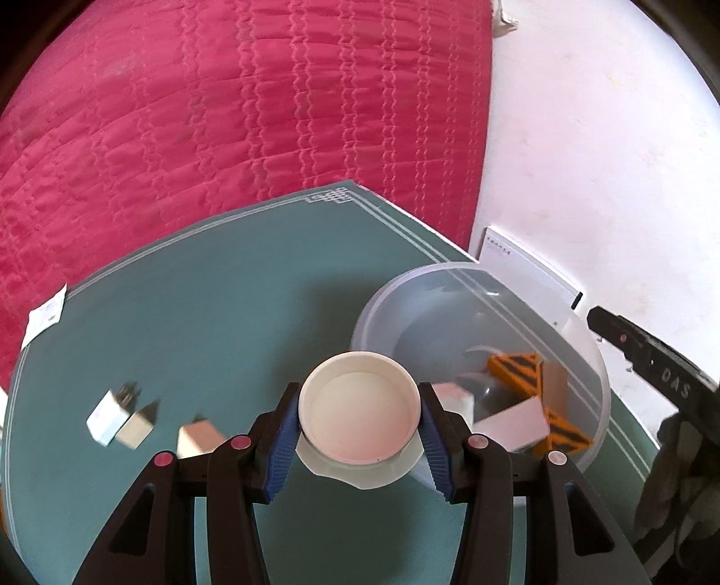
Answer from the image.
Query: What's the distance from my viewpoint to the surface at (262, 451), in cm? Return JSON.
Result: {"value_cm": 7.2}
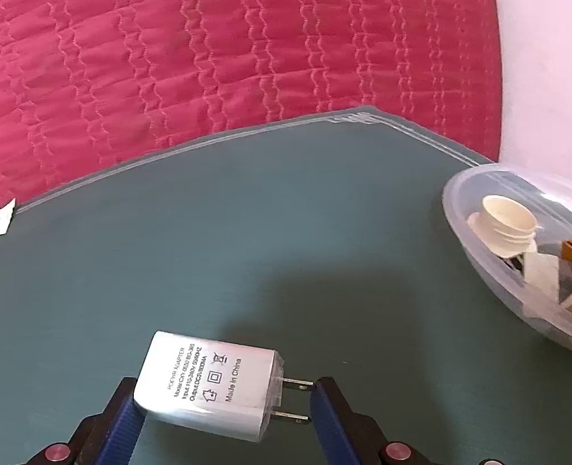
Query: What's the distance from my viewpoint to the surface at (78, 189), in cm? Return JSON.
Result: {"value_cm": 43.7}
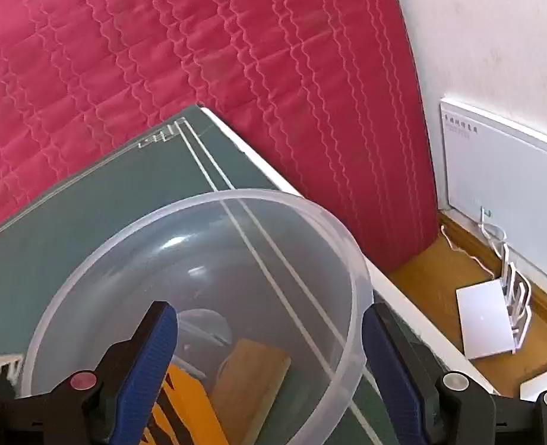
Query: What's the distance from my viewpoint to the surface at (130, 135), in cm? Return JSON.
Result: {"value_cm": 60.5}
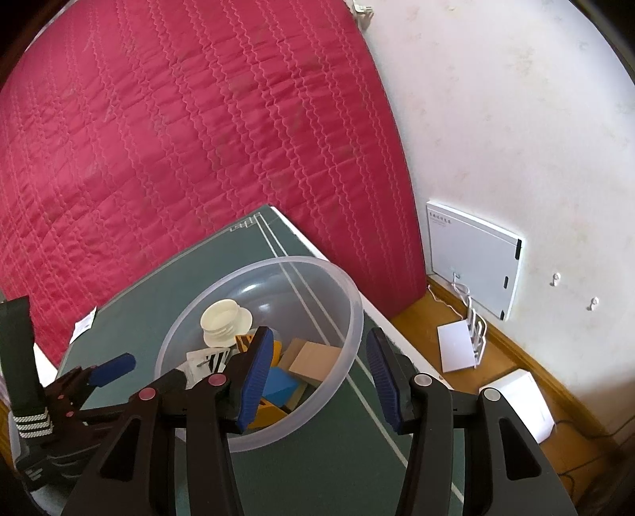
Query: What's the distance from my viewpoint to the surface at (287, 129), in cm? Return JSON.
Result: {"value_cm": 59.4}
